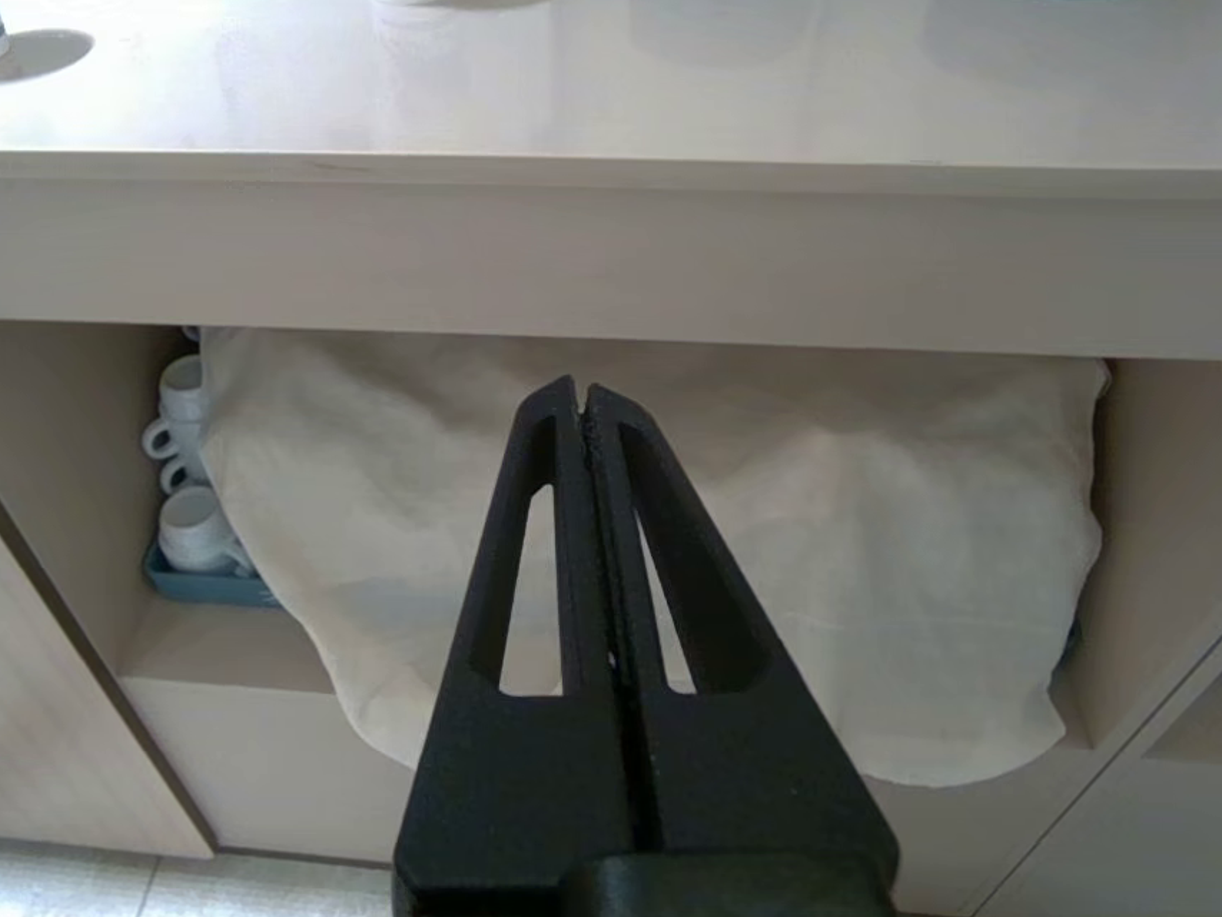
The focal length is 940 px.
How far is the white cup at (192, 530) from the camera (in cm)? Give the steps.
Physical size: about 7.7 cm
Endpoints: (174, 494), (214, 572)
Apparent size = sqrt((214 - 174)^2 + (572 - 494)^2) = 88 px
Depth = focal length * physical size / apparent size = 940 * 7.7 / 88 = 82.2 cm
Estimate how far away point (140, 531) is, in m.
0.832
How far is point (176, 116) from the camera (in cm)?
45.0
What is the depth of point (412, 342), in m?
0.781
